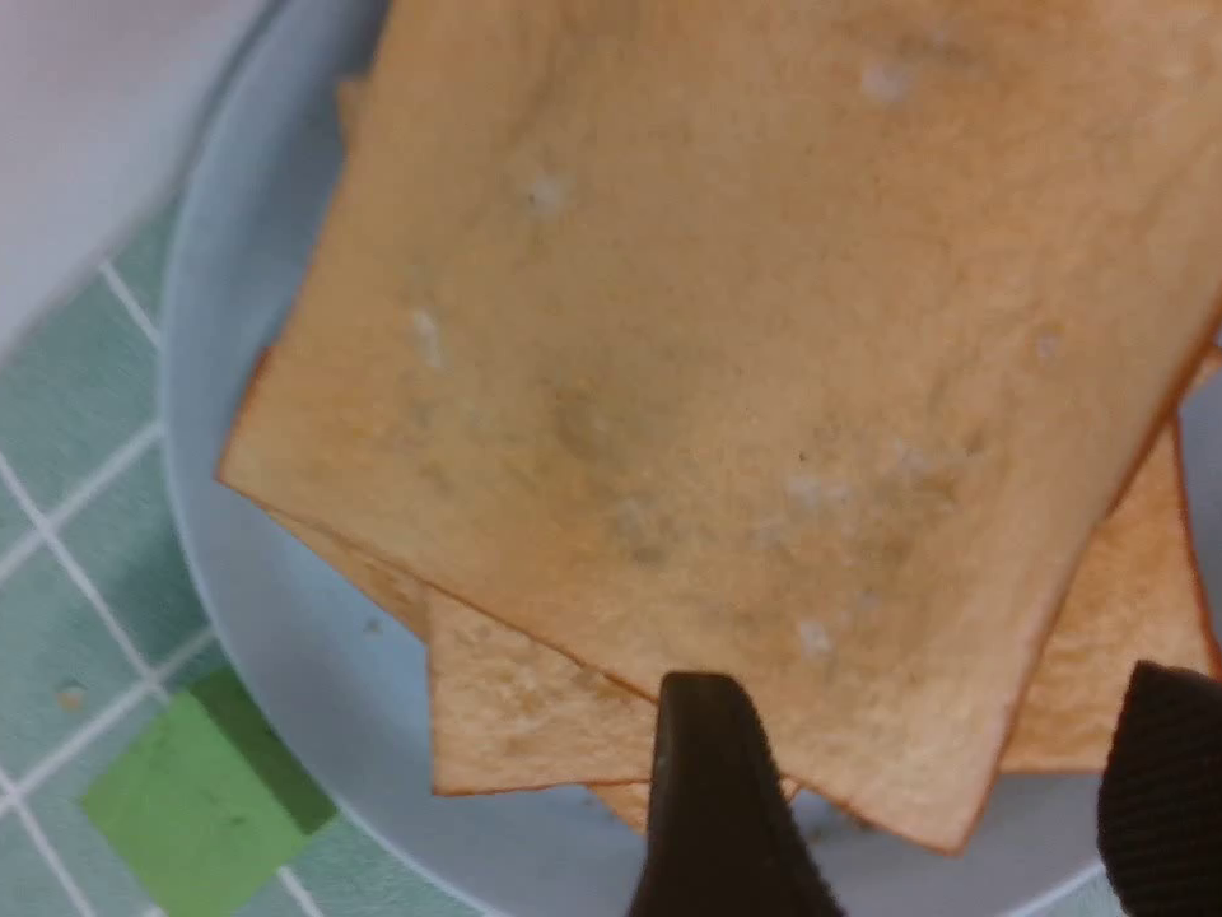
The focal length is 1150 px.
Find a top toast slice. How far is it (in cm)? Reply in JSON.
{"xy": [741, 358], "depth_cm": 14.4}
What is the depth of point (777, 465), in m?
0.145
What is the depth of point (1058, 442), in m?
0.133
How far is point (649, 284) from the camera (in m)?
0.146
